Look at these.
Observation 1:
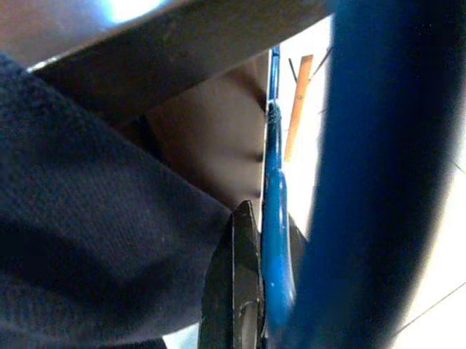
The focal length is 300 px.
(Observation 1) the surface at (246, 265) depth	7.3 centimetres.
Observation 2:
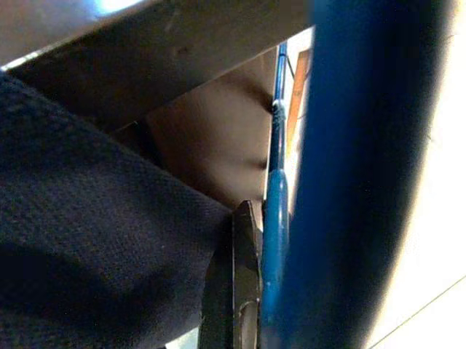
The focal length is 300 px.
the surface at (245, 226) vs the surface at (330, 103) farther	The surface at (245, 226).
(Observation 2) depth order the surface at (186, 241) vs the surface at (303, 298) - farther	The surface at (186, 241).
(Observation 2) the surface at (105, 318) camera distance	6.9 centimetres.
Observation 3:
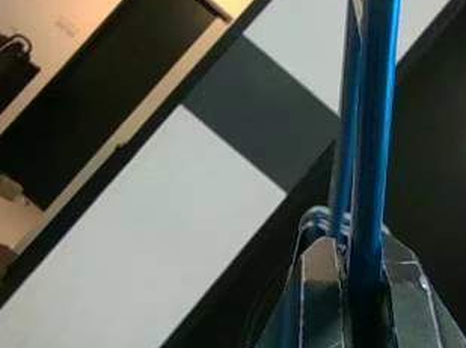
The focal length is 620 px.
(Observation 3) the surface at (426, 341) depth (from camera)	7.5 centimetres.
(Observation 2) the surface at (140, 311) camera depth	7.6 centimetres.
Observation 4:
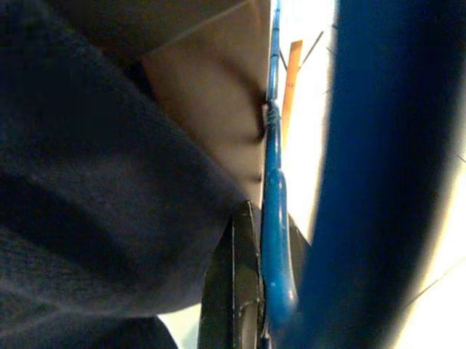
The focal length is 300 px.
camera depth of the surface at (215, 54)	7.1 centimetres.
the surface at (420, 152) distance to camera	6.2 centimetres.
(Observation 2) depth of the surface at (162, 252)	7.6 centimetres.
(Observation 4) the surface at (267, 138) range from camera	9.2 centimetres.
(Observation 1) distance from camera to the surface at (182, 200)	7.7 centimetres.
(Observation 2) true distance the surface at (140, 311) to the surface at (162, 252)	1.7 centimetres.
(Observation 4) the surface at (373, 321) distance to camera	6.2 centimetres.
